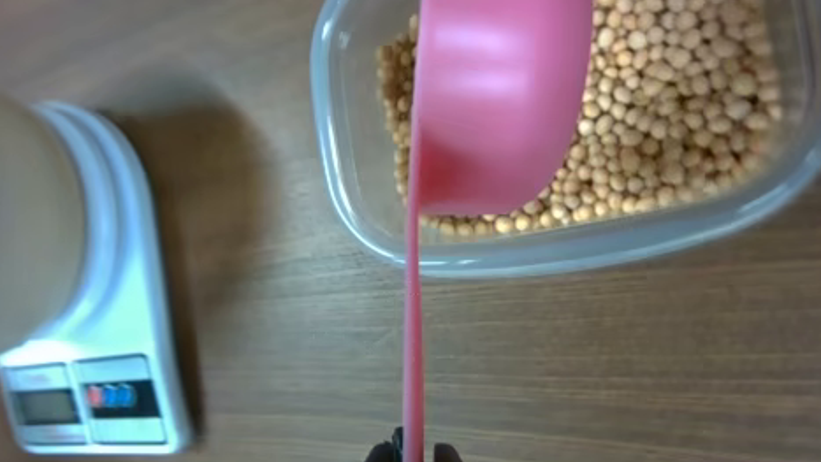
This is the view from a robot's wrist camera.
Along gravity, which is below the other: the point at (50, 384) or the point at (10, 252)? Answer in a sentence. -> It's the point at (50, 384).
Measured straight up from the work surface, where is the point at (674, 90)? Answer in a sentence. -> Its height is 30 millimetres.
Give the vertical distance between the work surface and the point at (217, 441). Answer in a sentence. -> It's 0 millimetres up.
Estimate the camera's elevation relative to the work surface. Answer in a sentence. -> The camera is at 249 millimetres.
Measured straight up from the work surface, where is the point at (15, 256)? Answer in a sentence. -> It's 89 millimetres up.
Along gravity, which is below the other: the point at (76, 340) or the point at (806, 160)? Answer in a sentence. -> It's the point at (76, 340).
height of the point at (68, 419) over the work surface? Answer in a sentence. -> It's 17 millimetres up.
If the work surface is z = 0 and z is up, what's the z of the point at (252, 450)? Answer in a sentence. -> Its height is 0 millimetres.
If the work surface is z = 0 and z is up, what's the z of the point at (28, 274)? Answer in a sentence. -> Its height is 81 millimetres.
